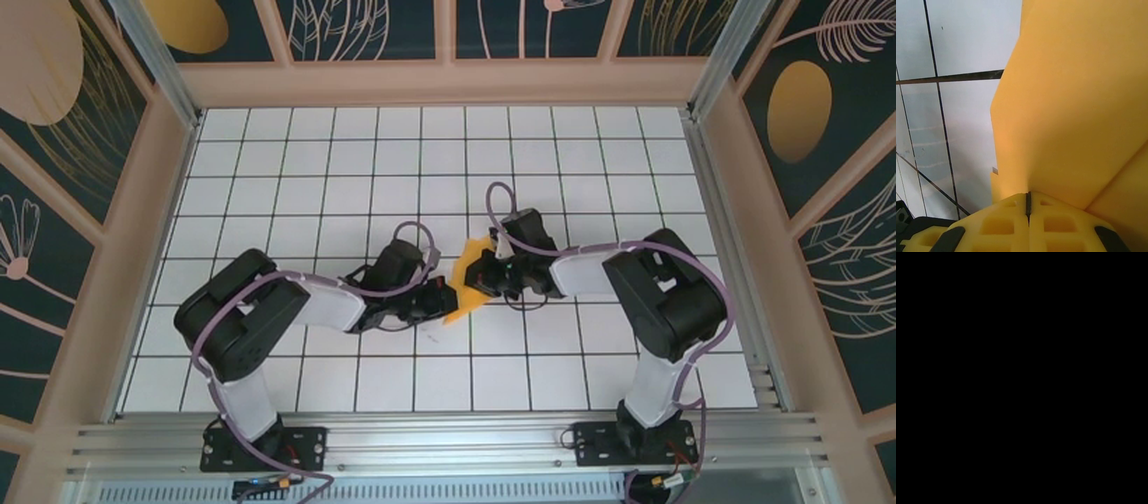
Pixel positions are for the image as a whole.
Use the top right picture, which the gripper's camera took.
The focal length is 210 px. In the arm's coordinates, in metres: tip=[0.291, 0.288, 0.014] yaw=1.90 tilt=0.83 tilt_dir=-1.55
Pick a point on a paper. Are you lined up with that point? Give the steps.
Paper: at (1082, 94)
Going straight down, the gripper lands at: (1031, 203)
Offset right in the image ≈ 0.025 m
Offset up in the image ≈ 0.049 m
Image right, in the arm's axes = (cos(yaw), sin(yaw)) = (cos(1.90), sin(1.90)) = (-0.323, 0.946)
Image up, in the arm's axes = (-sin(yaw), cos(yaw)) = (-0.946, -0.323)
Move = offset right × image right + offset up × image up = 0.025 × (-0.323, 0.946) + 0.049 × (-0.946, -0.323) = (-0.054, 0.008) m
Target = tip + move = (0.291, 0.288) + (-0.054, 0.008) = (0.237, 0.296) m
Length of the move = √((-0.054)² + 0.008²) = 0.055 m
Lined up (within 0.02 m)? 0.055 ≥ 0.02, so no
